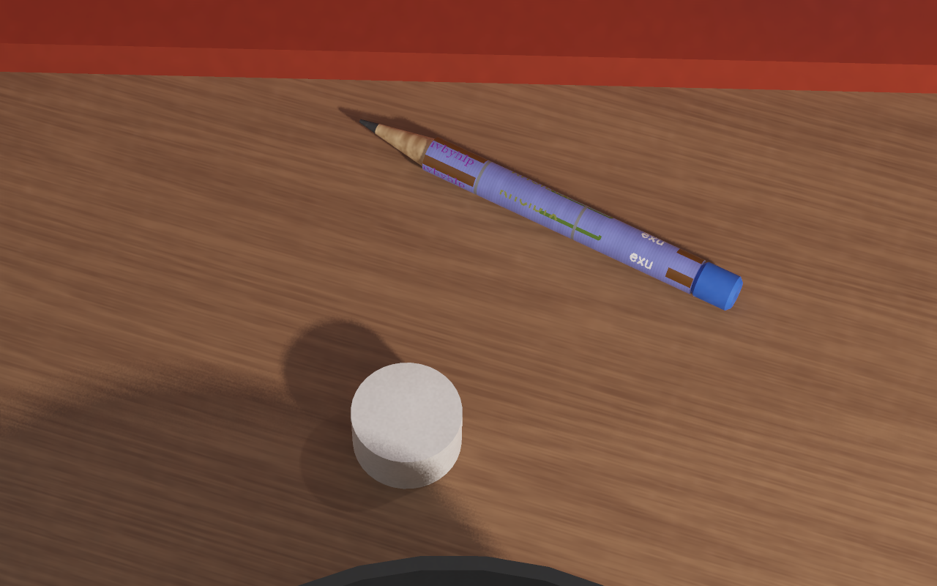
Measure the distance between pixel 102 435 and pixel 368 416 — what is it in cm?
6.3

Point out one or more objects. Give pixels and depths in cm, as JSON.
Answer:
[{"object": "pen", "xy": [566, 216], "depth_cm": 50.0}]

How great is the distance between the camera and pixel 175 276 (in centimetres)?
50.0

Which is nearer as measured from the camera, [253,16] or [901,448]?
[901,448]

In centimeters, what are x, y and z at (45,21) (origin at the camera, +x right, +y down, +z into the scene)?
(-10.5, -6.7, 52.2)

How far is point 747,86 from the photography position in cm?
52.9

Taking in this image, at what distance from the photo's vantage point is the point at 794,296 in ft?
1.64

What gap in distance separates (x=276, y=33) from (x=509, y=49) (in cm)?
5.8

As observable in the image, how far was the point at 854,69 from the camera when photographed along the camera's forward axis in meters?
0.52

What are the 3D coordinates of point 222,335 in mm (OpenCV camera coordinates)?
(-57, 10, 492)

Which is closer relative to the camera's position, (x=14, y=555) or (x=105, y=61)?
(x=14, y=555)

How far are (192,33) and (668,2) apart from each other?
0.391ft

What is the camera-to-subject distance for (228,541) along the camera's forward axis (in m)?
0.47

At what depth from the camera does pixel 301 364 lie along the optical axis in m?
0.49

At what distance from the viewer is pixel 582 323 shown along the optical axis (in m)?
0.49

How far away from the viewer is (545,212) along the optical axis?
1.645 feet

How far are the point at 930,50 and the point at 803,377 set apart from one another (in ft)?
0.31
